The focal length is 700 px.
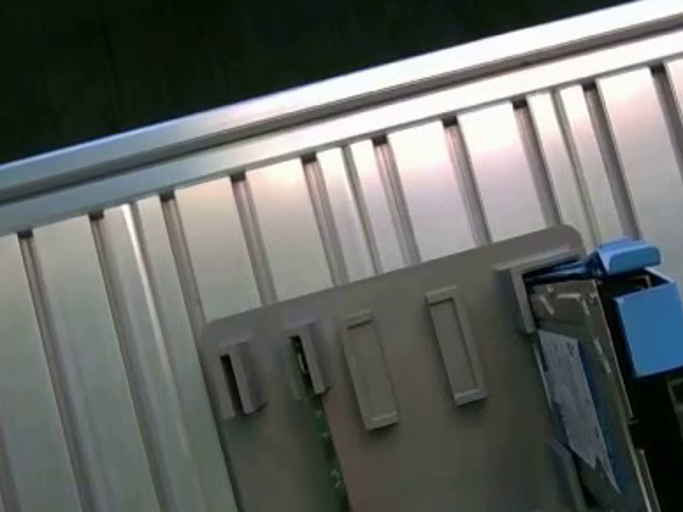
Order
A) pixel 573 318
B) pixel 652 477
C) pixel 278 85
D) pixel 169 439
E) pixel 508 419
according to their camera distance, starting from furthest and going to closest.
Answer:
pixel 278 85 → pixel 169 439 → pixel 508 419 → pixel 573 318 → pixel 652 477

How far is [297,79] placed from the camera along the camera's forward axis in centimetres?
124.8

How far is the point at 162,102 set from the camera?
1.27 meters

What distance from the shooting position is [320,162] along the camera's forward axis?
38.2cm

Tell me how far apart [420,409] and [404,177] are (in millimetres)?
123

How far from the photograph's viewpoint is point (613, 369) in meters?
0.22

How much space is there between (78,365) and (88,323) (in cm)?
2.3

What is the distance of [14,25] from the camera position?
1311 millimetres

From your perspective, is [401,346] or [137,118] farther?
[137,118]

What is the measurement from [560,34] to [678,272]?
146mm

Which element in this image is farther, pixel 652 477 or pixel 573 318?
pixel 573 318

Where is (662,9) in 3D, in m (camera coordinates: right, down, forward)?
(0.178, -0.138, 0.365)

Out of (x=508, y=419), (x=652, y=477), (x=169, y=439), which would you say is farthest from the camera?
(x=169, y=439)

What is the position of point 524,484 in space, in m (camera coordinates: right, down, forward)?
(0.094, 0.119, 0.350)

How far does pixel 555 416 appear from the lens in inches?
13.38

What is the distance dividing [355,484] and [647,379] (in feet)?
0.62

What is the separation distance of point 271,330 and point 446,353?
0.09m

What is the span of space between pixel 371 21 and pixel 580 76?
931 mm

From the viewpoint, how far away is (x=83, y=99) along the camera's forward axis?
4.231 ft

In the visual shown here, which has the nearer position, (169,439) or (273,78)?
(169,439)

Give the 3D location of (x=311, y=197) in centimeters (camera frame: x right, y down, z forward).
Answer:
(-1.5, -3.2, 38.1)

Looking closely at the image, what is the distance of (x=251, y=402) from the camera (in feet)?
1.15

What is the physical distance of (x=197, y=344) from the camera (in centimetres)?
38.0
